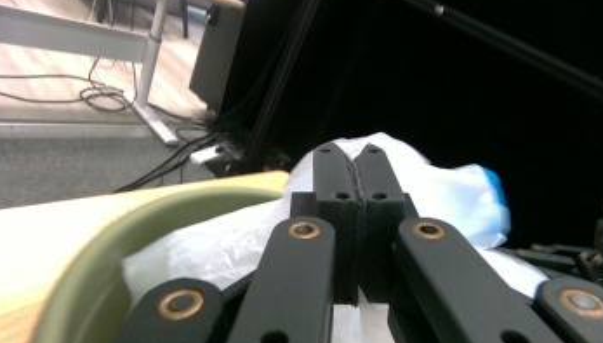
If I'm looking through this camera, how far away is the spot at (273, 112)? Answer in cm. About 163 cm
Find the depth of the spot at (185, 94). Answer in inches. About 95 in
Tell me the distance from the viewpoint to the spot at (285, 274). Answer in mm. About 64 mm
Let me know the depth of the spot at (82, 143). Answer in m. About 1.61 m
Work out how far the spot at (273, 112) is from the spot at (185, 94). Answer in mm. About 1017 mm
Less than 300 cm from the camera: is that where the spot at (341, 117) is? Yes
